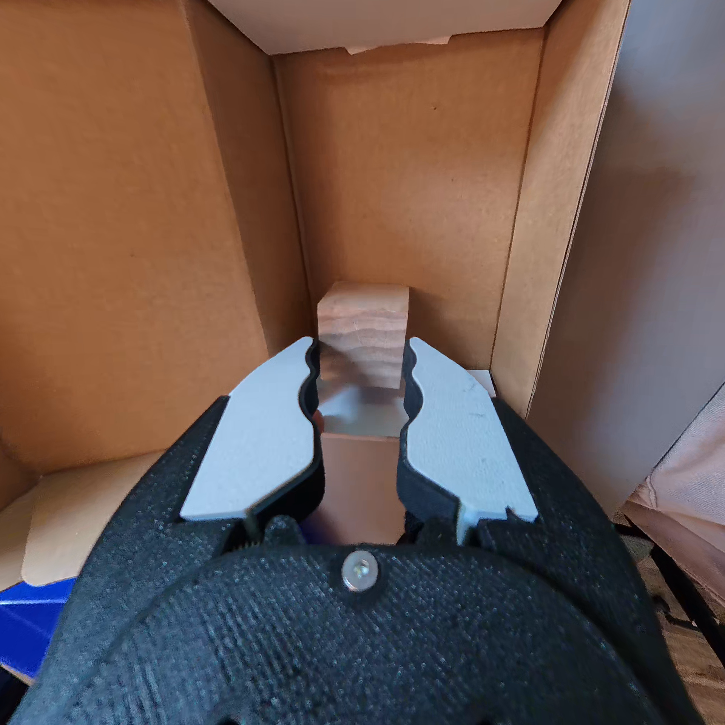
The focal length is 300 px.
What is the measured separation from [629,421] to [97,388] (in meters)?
0.27

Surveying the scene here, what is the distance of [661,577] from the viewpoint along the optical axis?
1319 mm

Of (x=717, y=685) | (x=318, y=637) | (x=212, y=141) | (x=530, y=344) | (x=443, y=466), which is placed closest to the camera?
(x=318, y=637)

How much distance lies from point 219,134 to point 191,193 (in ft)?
0.07

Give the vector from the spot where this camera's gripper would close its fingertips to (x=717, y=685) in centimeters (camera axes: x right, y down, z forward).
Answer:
(166.2, 152.2, 127.9)

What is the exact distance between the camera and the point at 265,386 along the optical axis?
9.7cm

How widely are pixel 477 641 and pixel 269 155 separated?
0.511 feet

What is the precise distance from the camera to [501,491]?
2.62 inches

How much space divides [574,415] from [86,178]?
24.5 cm

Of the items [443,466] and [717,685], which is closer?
[443,466]

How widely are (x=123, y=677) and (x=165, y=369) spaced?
101 mm

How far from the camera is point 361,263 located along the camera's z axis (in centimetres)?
15.6

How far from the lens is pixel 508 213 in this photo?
13.7cm

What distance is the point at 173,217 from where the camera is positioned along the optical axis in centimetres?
9.8

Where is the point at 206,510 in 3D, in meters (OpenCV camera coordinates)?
(-0.032, 0.030, 0.062)

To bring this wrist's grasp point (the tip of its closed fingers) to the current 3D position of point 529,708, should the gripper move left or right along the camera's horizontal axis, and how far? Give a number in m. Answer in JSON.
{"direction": "right", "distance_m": 0.021}

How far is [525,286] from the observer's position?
0.13 m

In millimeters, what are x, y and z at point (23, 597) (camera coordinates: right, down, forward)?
(-207, 144, 186)

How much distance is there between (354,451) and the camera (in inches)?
8.85

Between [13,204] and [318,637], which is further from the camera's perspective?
[13,204]

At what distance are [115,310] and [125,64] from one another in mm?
70

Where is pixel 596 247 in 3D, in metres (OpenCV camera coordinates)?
(0.107, -0.052, 0.138)

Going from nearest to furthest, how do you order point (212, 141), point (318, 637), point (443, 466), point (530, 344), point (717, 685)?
point (318, 637) → point (443, 466) → point (212, 141) → point (530, 344) → point (717, 685)

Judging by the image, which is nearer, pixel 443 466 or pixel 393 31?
pixel 443 466

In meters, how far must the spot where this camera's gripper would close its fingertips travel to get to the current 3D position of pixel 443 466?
0.08

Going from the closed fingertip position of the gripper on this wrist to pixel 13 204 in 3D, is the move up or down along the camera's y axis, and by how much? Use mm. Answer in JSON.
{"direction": "up", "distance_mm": 36}

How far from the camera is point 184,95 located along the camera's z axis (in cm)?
8.6
